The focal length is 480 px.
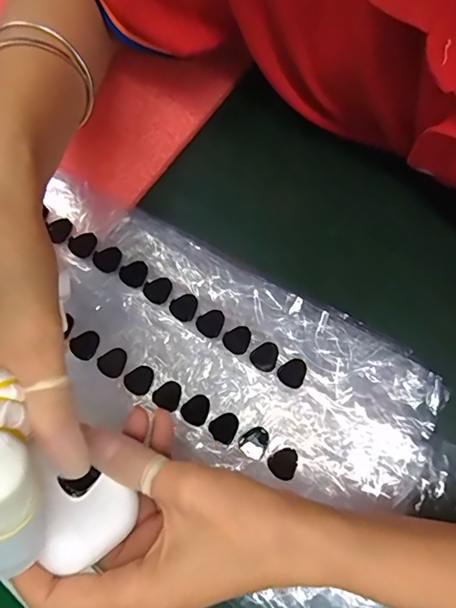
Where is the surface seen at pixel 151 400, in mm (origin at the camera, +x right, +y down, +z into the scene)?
(-45, 57, 283)

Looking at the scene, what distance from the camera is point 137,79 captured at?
335mm

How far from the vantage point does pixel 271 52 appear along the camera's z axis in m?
0.268

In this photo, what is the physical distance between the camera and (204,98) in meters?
0.332

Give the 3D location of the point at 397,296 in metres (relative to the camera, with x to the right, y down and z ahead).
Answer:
(0.108, -0.005, 0.304)

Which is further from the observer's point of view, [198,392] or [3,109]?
[198,392]

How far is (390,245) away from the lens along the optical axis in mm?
306

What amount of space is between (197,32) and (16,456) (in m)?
0.245

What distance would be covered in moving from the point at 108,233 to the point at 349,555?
22.5 cm

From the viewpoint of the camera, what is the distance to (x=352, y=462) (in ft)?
0.883

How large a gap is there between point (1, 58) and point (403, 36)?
191 mm

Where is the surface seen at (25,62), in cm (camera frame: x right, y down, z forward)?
(-9.8, -11.7, 23.1)

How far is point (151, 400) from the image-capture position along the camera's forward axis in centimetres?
28.3

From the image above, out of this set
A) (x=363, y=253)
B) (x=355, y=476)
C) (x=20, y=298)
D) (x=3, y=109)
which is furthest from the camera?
(x=363, y=253)

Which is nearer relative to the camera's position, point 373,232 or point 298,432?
point 298,432

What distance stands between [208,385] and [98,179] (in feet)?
0.508

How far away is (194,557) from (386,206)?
0.774 ft

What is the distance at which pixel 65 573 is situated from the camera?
7.35 inches

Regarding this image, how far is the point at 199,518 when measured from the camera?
18.1 cm

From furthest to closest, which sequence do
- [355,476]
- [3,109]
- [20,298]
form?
1. [355,476]
2. [3,109]
3. [20,298]

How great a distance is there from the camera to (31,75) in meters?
0.227

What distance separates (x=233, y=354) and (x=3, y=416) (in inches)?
5.75

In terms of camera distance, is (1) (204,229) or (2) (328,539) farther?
(1) (204,229)
